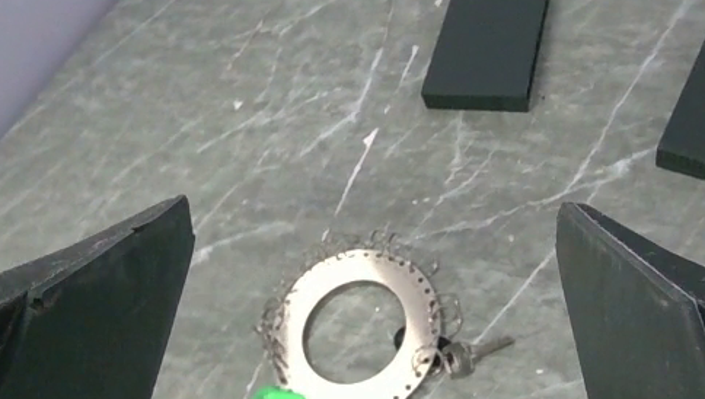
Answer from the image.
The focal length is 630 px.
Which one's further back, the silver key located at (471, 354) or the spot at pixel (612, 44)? The spot at pixel (612, 44).
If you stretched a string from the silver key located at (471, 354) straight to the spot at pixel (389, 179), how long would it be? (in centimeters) Around 18.0cm, point to point.
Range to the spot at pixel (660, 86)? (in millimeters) The camera is 532mm from the spot at pixel (660, 86).
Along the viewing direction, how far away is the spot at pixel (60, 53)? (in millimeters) Looks like 900mm.
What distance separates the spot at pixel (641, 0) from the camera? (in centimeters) Maybe 58.9cm.
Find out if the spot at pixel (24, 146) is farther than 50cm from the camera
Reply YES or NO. YES
